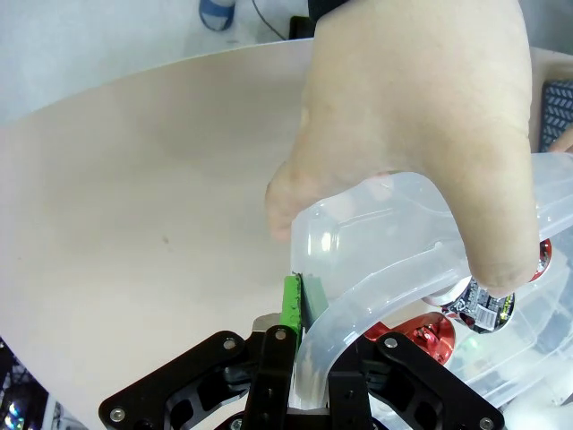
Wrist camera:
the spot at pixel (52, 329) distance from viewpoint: 33.6 centimeters.
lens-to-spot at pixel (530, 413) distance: 50.2 centimeters.
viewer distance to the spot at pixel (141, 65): 84.1 centimeters.
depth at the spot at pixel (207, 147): 29.7 centimeters.
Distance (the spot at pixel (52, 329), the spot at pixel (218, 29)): 88.7 centimeters.
